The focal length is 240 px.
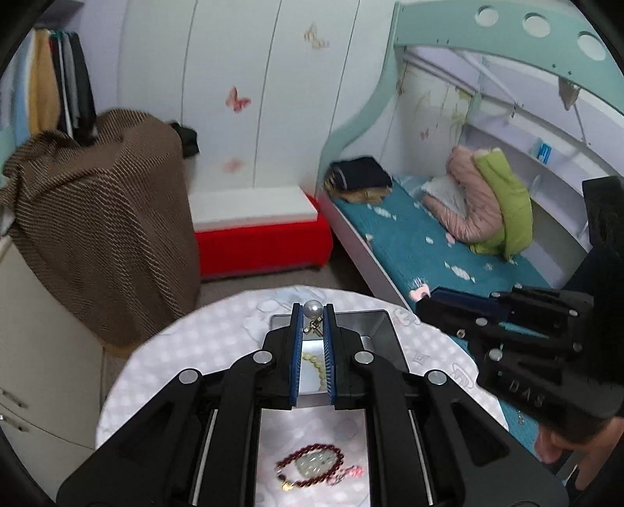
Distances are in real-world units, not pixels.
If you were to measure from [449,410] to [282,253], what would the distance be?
1176 millimetres

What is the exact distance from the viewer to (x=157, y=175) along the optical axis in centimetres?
54.3

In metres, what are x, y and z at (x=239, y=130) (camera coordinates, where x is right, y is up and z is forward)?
(-0.367, 0.601, 1.054)

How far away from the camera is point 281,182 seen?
133.4cm

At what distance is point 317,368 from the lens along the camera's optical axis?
0.28 m

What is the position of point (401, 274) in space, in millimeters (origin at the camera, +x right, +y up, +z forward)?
(336, -88, 860)

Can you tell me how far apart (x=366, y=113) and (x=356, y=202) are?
1.766 feet

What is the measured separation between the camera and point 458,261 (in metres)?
1.00

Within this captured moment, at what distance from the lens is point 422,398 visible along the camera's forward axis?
6.5 cm

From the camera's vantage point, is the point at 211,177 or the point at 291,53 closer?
the point at 291,53

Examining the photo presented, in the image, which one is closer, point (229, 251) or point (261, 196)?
point (229, 251)

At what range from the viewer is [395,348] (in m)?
0.25

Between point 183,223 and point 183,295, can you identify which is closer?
point 183,295

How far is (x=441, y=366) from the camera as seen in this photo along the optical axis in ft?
0.96

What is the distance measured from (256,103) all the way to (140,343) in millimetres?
1135

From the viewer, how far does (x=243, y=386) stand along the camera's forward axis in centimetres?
6.6

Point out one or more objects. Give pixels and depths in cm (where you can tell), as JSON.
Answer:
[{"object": "dark red bead bracelet", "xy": [310, 464]}, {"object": "round table", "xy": [202, 339], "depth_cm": 28.1}, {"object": "open metal tin", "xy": [376, 323], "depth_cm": 29.7}, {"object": "pale green bead bracelet", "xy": [316, 364]}, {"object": "pearl earring", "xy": [313, 308], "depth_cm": 13.1}]

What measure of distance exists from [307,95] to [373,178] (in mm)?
562
